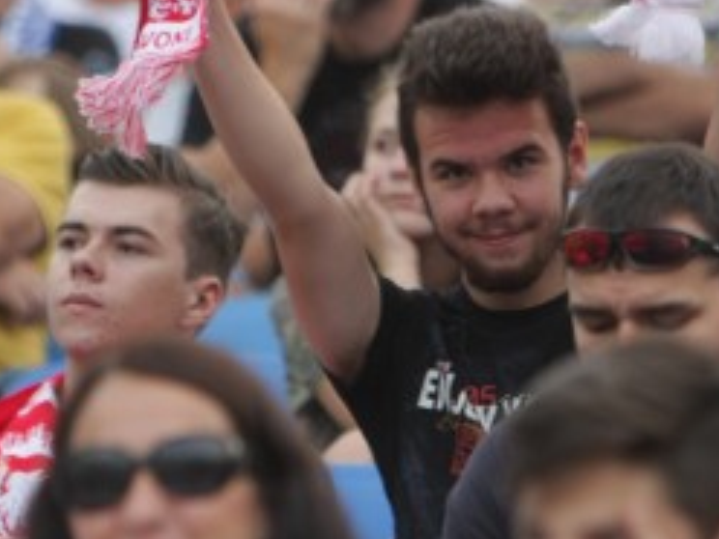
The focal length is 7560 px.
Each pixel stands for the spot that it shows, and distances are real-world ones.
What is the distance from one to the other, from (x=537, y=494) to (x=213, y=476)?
0.53m

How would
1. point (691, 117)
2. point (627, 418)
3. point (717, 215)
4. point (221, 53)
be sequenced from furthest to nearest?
point (691, 117) → point (221, 53) → point (717, 215) → point (627, 418)

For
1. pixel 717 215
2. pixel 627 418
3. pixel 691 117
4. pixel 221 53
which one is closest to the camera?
pixel 627 418

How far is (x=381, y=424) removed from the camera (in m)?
11.9

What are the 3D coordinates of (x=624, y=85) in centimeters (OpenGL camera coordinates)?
(57, 40, -1623)

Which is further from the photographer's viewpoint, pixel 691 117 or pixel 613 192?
pixel 691 117

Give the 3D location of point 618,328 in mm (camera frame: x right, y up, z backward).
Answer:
(330, -76, -9607)

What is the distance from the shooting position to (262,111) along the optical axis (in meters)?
11.7

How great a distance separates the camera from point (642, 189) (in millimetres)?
9677

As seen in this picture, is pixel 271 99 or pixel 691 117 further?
pixel 691 117

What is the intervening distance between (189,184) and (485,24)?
2.60 ft

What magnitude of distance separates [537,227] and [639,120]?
452cm

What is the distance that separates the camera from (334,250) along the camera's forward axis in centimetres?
1169

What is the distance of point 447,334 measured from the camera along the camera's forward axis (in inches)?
466

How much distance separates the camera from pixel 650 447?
729 cm

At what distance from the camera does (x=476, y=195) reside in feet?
38.3

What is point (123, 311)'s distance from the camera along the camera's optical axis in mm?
12153

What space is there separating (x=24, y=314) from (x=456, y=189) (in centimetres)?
418

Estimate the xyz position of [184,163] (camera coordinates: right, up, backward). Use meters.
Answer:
(-0.29, 0.18, -12.60)

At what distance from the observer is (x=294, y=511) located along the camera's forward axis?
25.8ft

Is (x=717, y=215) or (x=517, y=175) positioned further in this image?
(x=517, y=175)

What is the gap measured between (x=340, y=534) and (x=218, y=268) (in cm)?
447

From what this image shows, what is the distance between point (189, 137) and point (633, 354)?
9972mm
